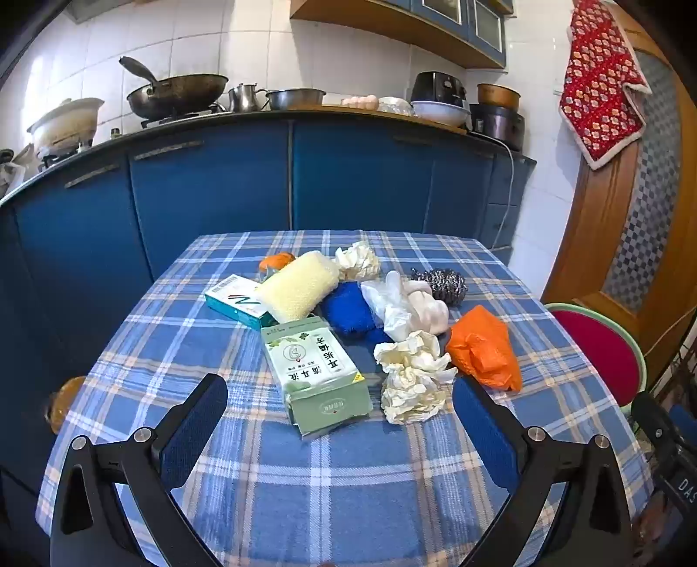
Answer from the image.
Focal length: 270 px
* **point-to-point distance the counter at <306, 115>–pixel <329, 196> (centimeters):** 22.3
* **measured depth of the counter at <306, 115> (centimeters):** 52.2
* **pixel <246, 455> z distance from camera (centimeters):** 15.3
